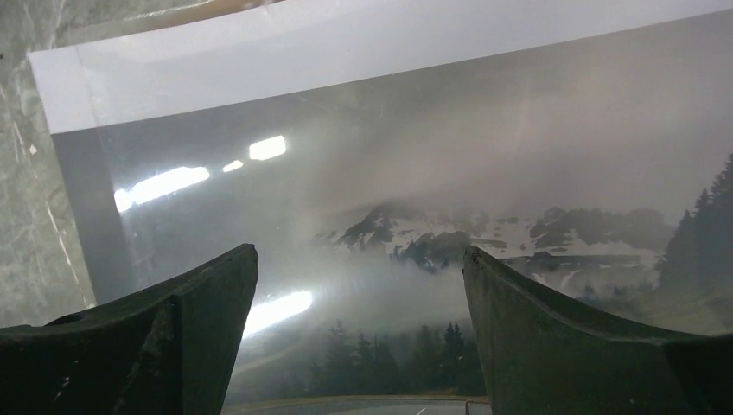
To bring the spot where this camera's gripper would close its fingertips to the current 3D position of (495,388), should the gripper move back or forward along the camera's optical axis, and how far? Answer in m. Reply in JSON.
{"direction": "back", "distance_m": 0.040}

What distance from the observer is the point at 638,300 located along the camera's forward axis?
0.154 meters

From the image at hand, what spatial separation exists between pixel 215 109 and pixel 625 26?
18.4 cm

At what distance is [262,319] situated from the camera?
0.229 meters

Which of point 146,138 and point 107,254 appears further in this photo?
point 107,254

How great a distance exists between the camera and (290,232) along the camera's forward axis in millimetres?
203

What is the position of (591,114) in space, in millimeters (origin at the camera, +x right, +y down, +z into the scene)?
(83, -34, 141)

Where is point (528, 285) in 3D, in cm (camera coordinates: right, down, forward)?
(4.1, 2.1, 10.0)

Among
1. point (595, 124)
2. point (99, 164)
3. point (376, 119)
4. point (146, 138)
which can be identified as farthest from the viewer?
point (99, 164)

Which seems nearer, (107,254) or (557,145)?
(557,145)

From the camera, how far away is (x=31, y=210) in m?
0.281

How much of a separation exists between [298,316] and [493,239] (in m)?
0.121

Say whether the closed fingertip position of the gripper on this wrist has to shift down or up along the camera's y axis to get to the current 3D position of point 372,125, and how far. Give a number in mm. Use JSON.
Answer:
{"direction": "up", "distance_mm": 55}

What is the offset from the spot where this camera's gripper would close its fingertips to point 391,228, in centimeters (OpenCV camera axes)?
(1.4, -0.8, 3.3)

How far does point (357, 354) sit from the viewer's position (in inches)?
8.32

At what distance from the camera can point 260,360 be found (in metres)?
0.241

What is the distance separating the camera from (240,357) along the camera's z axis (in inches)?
9.81

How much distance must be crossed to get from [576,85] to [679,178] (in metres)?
0.051

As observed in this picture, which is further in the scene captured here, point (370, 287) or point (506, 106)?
point (370, 287)

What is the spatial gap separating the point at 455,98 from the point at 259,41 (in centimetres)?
9.6

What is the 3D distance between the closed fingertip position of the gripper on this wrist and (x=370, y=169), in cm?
4.5

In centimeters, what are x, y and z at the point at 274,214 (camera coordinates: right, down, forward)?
(-5.3, 0.5, 20.3)

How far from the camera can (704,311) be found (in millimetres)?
147

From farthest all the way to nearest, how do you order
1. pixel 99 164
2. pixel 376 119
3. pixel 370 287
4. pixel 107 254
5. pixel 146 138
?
pixel 107 254, pixel 99 164, pixel 146 138, pixel 370 287, pixel 376 119

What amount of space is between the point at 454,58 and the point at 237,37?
10.5cm

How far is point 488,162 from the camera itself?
0.519 ft

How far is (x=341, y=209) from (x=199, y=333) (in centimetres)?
9.8
